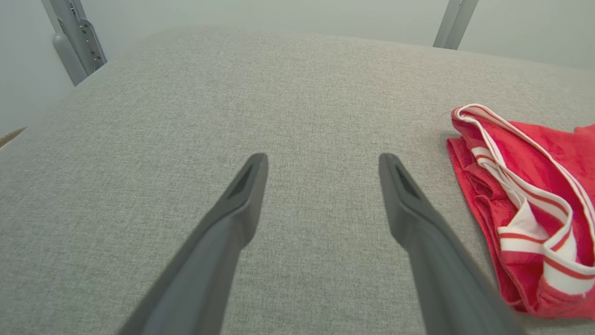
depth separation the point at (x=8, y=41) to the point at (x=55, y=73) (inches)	5.2
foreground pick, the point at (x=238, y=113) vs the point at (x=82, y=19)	point at (x=238, y=113)
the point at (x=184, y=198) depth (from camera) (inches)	8.2
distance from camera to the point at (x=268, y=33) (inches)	16.7
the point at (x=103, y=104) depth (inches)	11.2
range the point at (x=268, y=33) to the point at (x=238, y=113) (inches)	8.6
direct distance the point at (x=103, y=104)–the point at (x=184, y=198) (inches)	6.4
